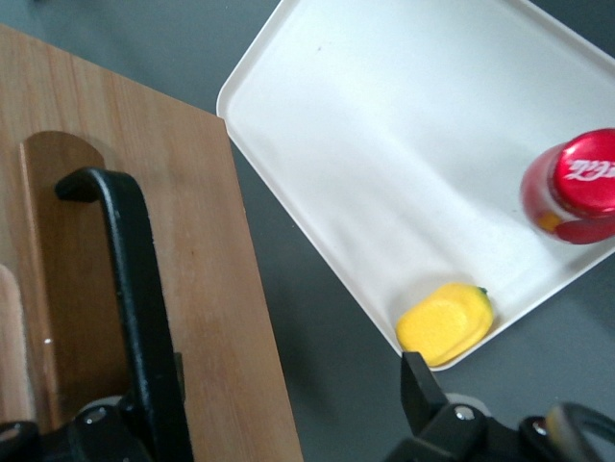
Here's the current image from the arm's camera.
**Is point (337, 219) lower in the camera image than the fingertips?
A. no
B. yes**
A

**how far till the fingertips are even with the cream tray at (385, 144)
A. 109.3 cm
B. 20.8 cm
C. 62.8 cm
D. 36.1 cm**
B

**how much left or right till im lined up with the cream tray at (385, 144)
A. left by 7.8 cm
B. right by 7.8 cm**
B

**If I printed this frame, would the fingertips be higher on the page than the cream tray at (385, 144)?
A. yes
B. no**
B

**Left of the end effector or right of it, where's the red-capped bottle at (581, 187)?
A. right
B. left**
A

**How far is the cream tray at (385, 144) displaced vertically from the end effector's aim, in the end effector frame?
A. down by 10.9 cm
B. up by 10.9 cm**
B

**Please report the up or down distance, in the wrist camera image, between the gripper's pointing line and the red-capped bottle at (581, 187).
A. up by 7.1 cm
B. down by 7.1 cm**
A

